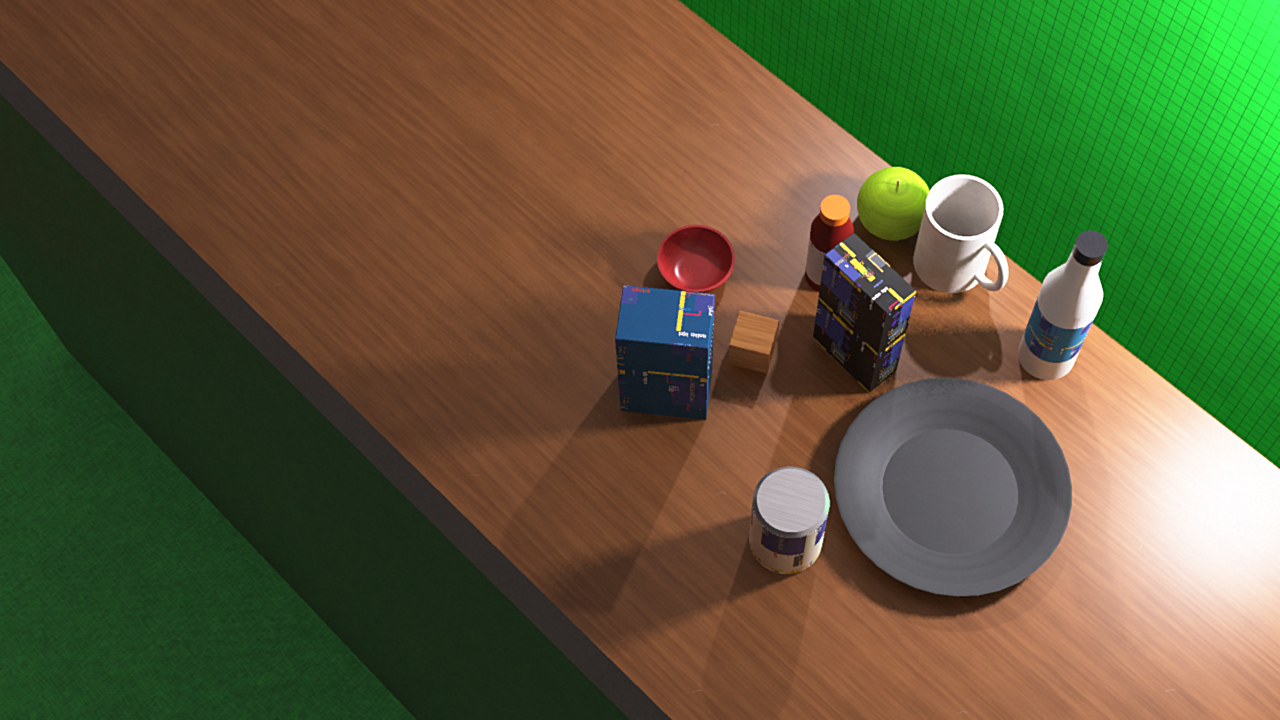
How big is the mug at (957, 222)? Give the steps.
Physical size ~ 12.7 cm
Endpoints: (955, 176), (961, 291)
Size in the image = sqrt((961 - 955)**2 + (291 - 176)**2) = 115 px
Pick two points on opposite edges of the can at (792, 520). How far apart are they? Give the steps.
Physical size ~ 7.1 cm
Endpoints: (751, 517), (825, 523)
Size in the image = sqrt((825 - 751)**2 + (523 - 517)**2) = 74 px
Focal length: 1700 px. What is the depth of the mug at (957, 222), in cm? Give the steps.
Depth = focal length * physical size / size in the image = 1700 * 12.7 / 115 = 187.7 cm
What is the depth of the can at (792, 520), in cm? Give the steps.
Depth = focal length * physical size / size in the image = 1700 * 7.1 / 74 = 163.1 cm
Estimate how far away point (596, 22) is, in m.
2.045
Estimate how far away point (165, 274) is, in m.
1.386
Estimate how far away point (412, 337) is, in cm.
185.6
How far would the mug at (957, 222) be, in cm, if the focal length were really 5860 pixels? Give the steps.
Depth = focal length * physical size / size in the image = 5860 * 12.7 / 115 = 647.1 cm
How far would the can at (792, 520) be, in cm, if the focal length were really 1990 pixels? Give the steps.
Depth = focal length * physical size / size in the image = 1990 * 7.1 / 74 = 190.9 cm
